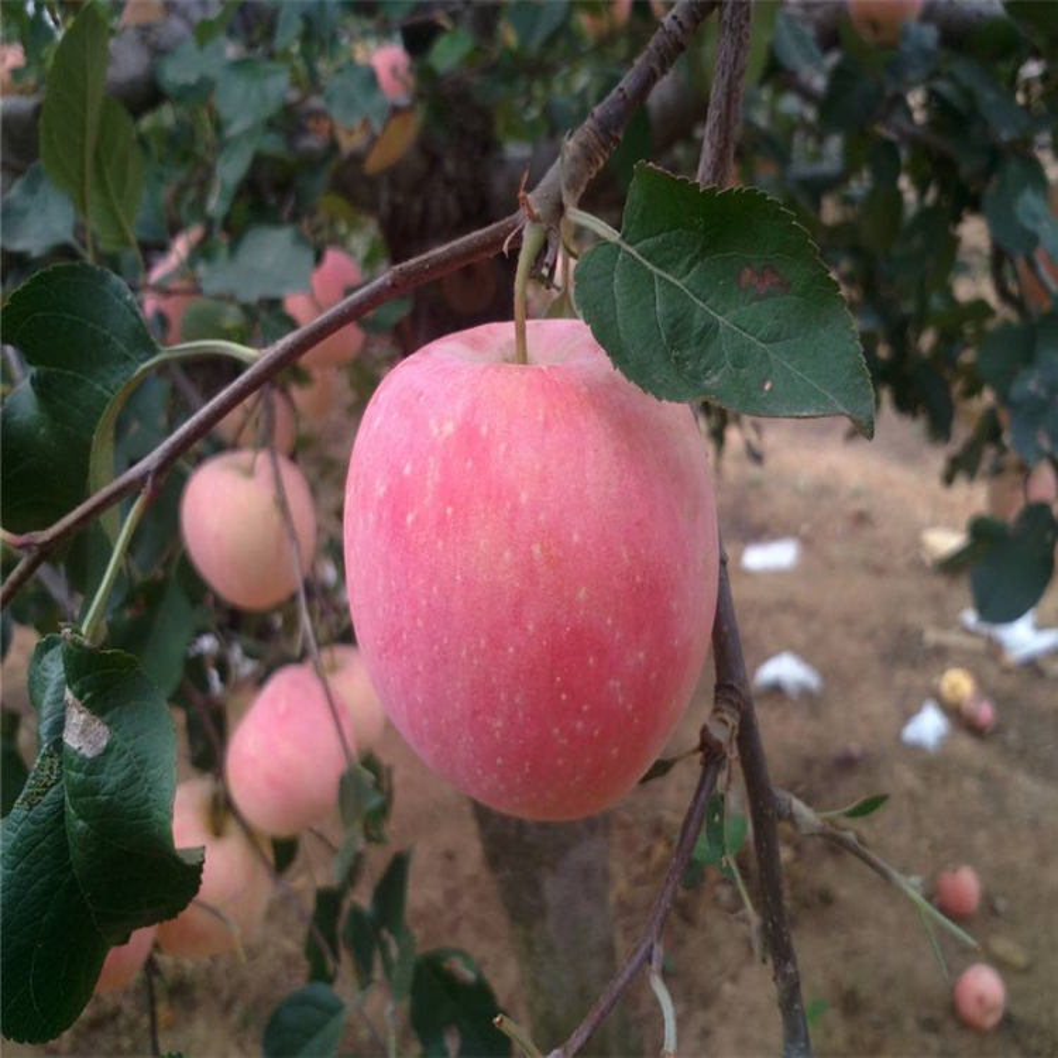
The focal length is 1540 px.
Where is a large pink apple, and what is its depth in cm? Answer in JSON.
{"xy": [531, 566], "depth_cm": 29.1}
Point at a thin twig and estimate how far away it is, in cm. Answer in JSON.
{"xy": [301, 577], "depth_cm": 47.3}
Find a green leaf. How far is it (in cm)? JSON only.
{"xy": [722, 303], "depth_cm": 28.1}
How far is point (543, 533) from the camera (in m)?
0.29
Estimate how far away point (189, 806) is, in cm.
53.8
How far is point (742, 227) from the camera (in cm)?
28.0
